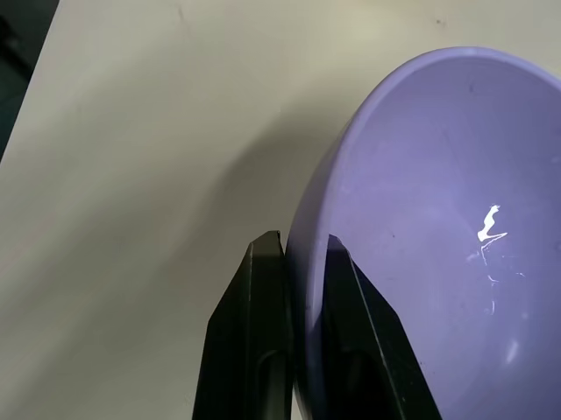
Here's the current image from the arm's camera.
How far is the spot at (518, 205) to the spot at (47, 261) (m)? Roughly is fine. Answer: Roughly 0.19 m.
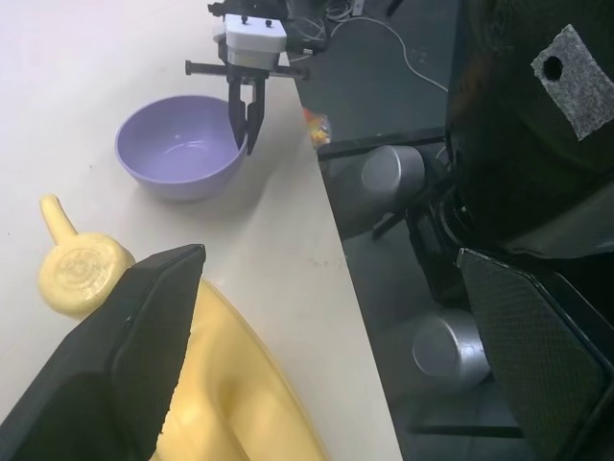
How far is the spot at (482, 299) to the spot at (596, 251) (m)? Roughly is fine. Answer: Roughly 0.28 m.
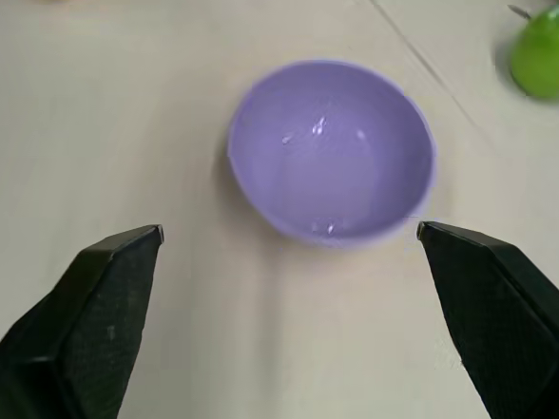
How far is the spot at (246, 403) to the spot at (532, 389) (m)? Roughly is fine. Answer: Roughly 0.18 m.
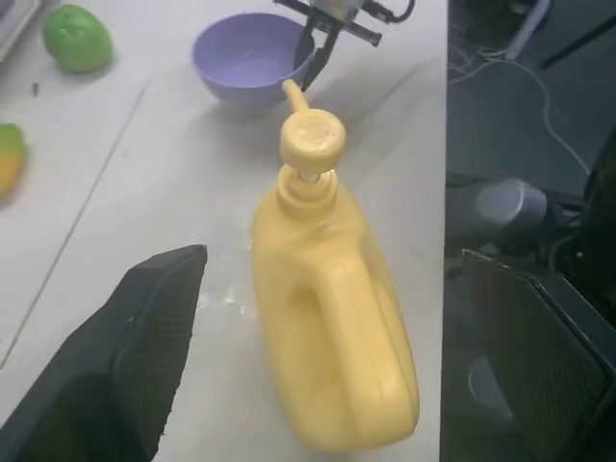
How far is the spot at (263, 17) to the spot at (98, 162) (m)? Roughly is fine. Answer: Roughly 0.24 m.
